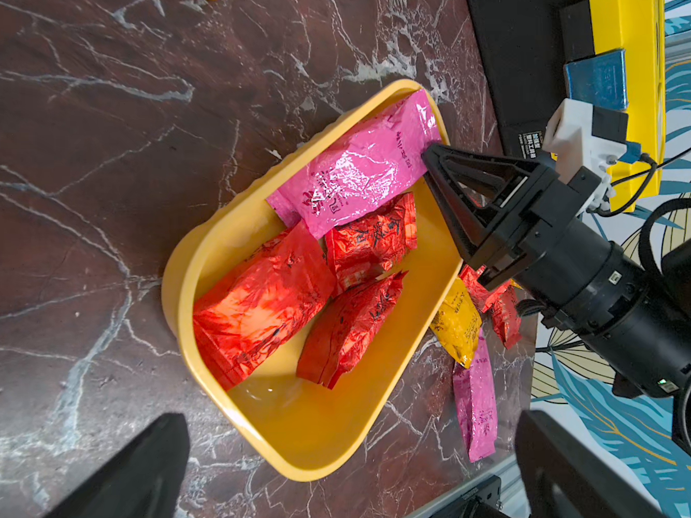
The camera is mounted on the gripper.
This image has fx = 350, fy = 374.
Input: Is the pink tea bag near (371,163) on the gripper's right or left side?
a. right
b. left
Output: a
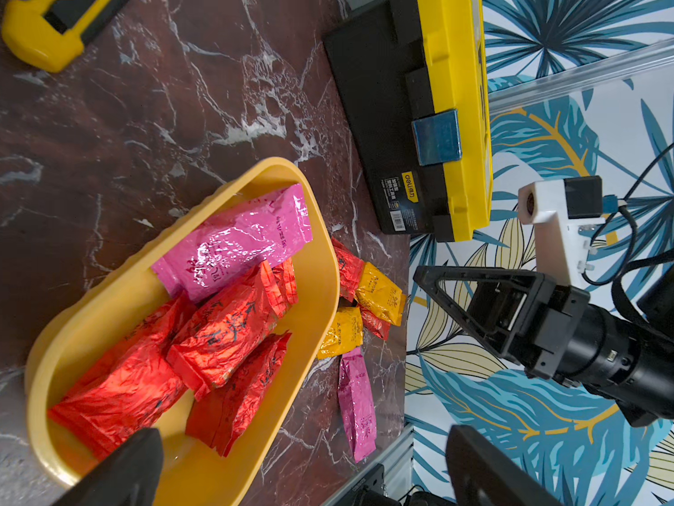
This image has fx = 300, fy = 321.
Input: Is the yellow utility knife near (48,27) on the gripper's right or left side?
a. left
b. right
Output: a
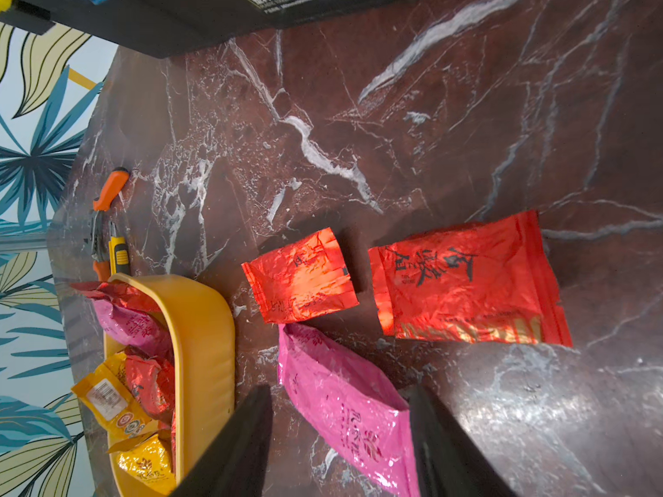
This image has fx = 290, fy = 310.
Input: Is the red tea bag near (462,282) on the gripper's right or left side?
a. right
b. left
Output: a
